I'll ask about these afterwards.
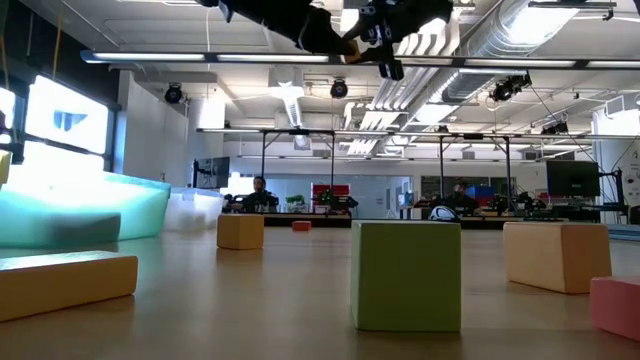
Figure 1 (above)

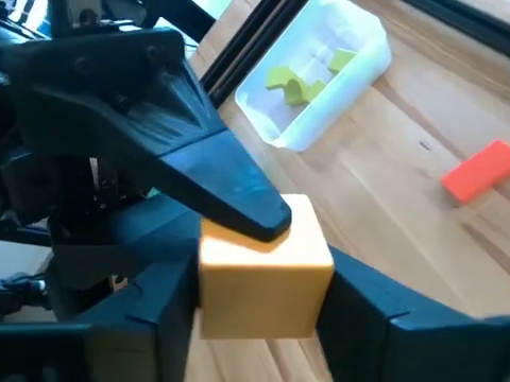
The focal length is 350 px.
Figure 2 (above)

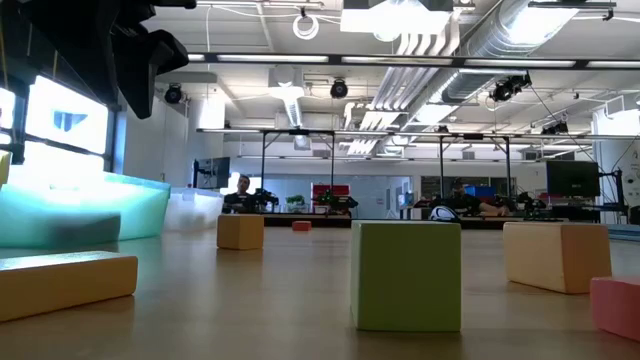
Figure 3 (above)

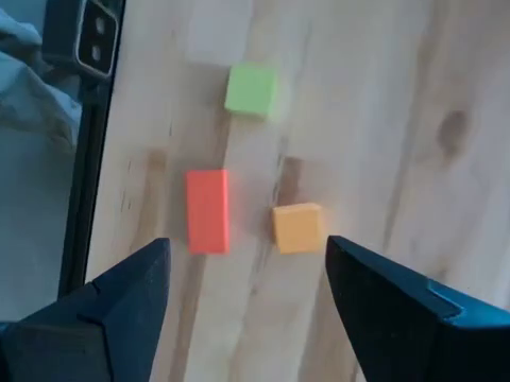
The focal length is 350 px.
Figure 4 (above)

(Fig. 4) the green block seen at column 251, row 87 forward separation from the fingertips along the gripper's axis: 13.8 cm.
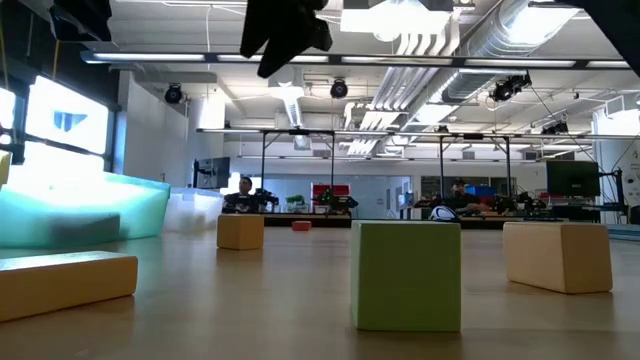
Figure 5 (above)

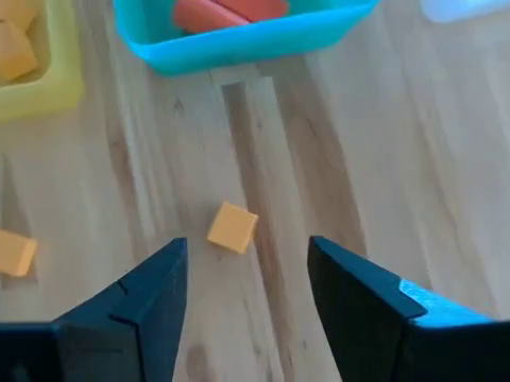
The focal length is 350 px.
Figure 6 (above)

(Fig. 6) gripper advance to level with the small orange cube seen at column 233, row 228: 13.3 cm.
